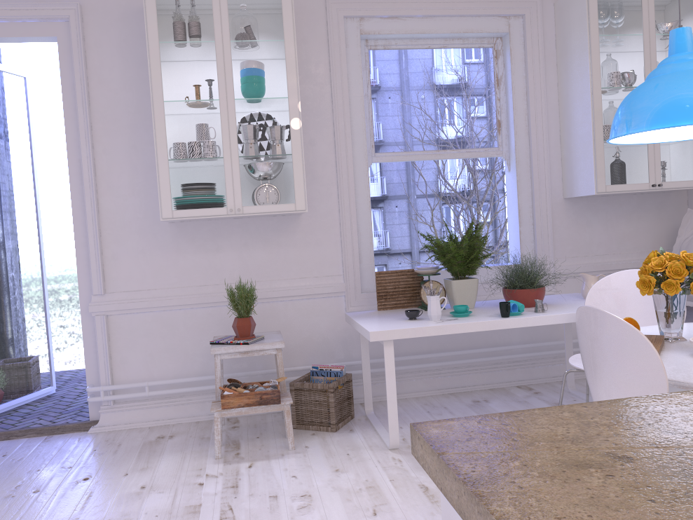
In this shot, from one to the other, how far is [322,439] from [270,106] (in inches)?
73.6

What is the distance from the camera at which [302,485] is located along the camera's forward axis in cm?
277

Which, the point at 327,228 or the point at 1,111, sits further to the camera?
the point at 1,111

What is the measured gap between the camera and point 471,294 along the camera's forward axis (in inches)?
140

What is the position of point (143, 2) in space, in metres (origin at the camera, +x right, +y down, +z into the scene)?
(-1.11, -1.41, 3.38)

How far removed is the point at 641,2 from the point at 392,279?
231cm

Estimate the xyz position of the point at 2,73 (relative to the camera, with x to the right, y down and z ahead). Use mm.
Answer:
(-2436, -1322, 4389)

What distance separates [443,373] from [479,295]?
1.90 feet

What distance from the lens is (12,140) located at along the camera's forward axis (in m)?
4.45

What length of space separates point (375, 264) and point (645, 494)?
6850 mm

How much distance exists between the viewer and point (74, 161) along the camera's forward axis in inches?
148

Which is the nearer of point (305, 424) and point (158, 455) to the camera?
point (158, 455)

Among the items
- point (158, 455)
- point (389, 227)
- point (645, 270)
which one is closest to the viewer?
point (645, 270)

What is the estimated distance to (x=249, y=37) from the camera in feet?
11.4

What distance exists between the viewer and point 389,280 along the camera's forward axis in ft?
12.3

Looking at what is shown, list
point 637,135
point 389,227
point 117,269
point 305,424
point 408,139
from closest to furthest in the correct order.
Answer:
1. point 637,135
2. point 305,424
3. point 117,269
4. point 408,139
5. point 389,227

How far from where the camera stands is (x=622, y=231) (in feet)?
14.2

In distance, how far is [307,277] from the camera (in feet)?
13.1

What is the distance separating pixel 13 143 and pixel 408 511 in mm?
3782

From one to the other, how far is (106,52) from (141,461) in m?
2.37

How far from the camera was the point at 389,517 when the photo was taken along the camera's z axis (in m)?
2.41

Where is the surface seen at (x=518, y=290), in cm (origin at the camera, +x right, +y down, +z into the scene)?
(95, 17, 345)

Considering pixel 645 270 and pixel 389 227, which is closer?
pixel 645 270
